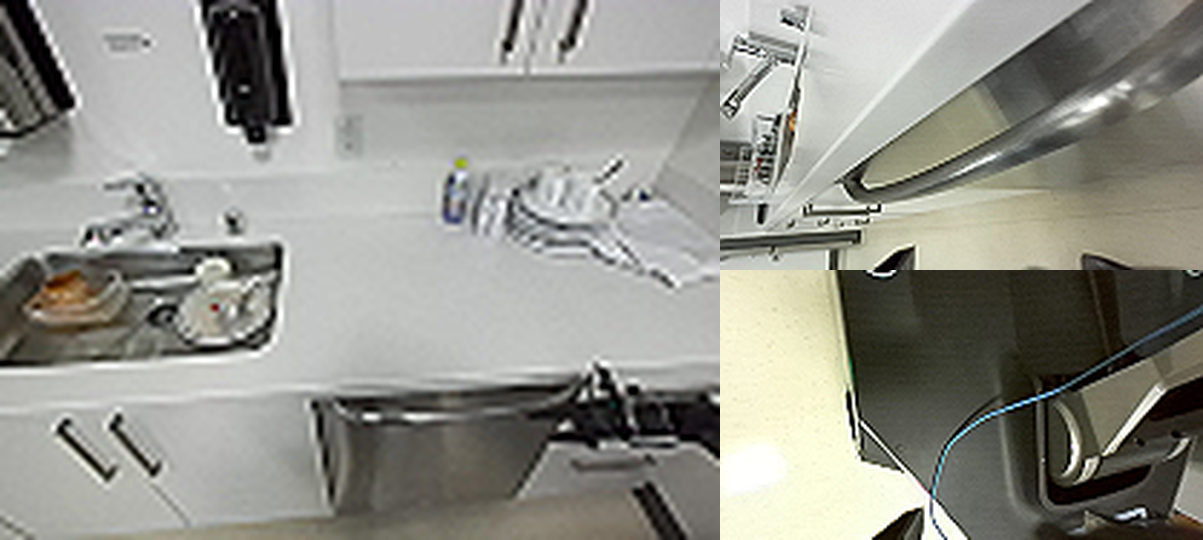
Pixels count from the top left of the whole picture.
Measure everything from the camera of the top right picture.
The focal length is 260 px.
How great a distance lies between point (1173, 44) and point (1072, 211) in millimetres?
905

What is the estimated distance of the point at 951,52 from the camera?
135 mm

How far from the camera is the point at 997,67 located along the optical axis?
150mm

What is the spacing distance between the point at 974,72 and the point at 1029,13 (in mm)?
44

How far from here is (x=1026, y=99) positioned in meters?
0.18

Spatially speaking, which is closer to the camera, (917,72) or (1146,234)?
(917,72)

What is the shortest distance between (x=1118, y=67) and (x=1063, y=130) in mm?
44

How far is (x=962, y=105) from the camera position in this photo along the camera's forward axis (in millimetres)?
191

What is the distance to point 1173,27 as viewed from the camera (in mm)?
117

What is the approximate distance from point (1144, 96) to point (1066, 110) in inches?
1.46

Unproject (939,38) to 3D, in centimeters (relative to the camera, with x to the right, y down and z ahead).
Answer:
(-1.0, -4.8, 12.8)

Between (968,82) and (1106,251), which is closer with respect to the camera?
(968,82)

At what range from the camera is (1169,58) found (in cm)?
11.7

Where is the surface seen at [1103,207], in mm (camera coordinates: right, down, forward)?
(460, 237, 835)

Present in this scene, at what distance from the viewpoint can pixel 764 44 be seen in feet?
2.82

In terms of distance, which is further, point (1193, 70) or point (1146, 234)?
point (1146, 234)

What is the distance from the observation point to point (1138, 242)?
76.0cm
